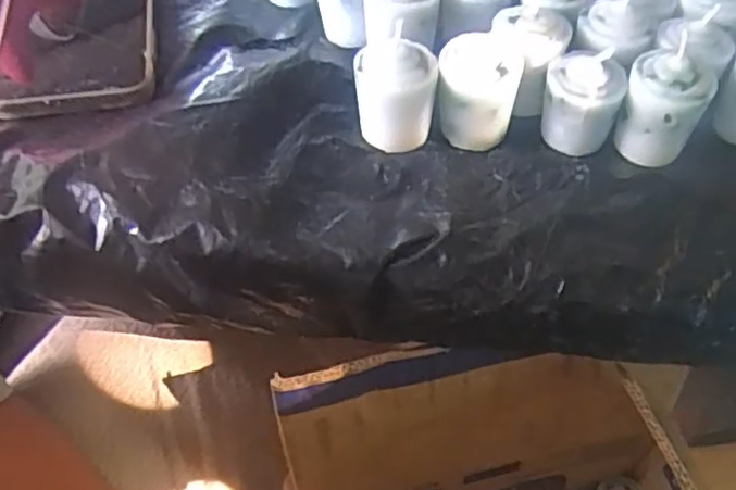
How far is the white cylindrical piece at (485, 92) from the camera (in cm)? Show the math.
Edge pixels: (480, 32), (480, 151)
Real span ≈ 5.6 cm
Span in pixels = 151 - 32 = 119 px
Focal length ≈ 690 px
Depth = focal length * real span / span in pixels = 690 * 5.6 / 119 = 32.5 cm
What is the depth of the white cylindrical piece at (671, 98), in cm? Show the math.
Edge pixels: (687, 31), (617, 151)
Real span ≈ 6.5 cm
Span in pixels = sqrt((687 - 617)^2 + (151 - 31)^2) = 139 px
Depth = focal length * real span / span in pixels = 690 * 6.5 / 139 = 32.3 cm
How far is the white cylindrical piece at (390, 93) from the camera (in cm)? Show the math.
Edge pixels: (396, 20), (412, 151)
Real span ≈ 6.1 cm
Span in pixels = sqrt((412 - 396)^2 + (151 - 20)^2) = 132 px
Depth = focal length * real span / span in pixels = 690 * 6.1 / 132 = 31.9 cm
